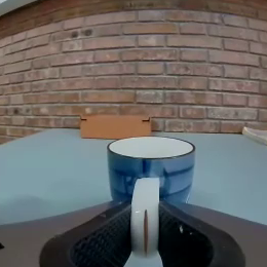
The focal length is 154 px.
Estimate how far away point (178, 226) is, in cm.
7.7
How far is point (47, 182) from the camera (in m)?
0.233
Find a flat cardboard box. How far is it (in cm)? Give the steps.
Location: (115, 127)
Edge pixels: (79, 126), (151, 126)
Size in the image = 151 − 79 = 72 px
Actual size ≈ 24.5 cm
Depth = focal length × actual size / size in the image = 154 × 24.5 / 72 = 52.4 cm
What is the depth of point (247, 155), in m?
0.357
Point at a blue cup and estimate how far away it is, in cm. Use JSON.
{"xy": [150, 162], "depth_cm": 11.1}
